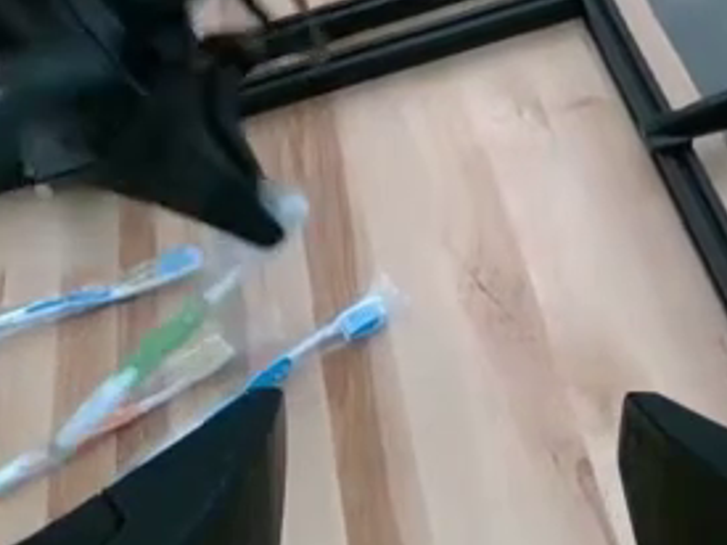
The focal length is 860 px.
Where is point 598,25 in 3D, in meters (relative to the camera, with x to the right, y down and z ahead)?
(0.163, -0.171, 0.589)

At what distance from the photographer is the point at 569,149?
55.2cm

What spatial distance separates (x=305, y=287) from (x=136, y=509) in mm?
470

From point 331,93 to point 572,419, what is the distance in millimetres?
308

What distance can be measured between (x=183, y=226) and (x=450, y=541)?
0.29m

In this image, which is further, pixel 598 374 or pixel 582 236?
pixel 582 236

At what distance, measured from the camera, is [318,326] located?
20.59 inches

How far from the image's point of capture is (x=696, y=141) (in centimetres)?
52.2

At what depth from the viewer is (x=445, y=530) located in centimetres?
43.7

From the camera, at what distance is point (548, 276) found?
19.87 inches

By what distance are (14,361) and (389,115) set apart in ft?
1.00

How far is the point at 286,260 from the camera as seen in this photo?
0.56m

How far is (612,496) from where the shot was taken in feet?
1.40

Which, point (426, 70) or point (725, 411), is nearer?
point (725, 411)

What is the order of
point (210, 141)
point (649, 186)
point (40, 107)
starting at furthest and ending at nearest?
point (649, 186), point (210, 141), point (40, 107)

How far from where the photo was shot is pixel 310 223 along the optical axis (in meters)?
0.57

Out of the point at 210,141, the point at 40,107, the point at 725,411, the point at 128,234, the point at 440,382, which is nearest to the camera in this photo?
the point at 40,107

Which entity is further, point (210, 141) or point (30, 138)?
point (210, 141)

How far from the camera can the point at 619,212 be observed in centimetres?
51.8

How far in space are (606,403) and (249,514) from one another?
0.40 metres

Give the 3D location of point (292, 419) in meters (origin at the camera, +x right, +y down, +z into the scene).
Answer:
(-0.041, 0.084, 0.493)

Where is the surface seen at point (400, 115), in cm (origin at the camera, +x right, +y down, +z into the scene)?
(2.6, -11.1, 60.7)

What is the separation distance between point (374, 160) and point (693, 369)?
0.25 metres
